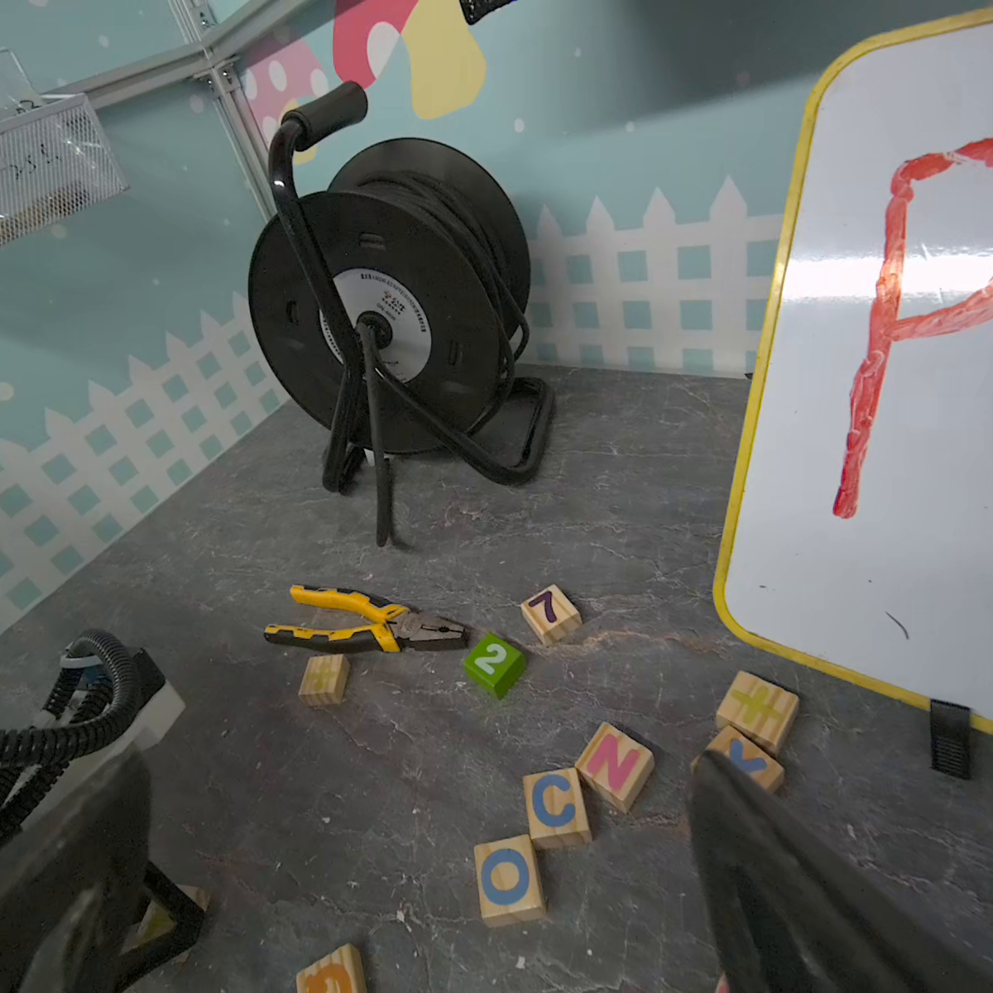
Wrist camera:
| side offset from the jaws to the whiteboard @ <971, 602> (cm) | right by 25 |
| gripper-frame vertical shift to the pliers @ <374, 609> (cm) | down by 19 |
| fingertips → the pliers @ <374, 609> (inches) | 14 |
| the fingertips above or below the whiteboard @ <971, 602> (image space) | below |
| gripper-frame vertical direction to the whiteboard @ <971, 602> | down |
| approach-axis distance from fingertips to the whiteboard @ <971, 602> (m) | 0.14 |
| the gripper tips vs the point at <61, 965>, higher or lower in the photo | higher |
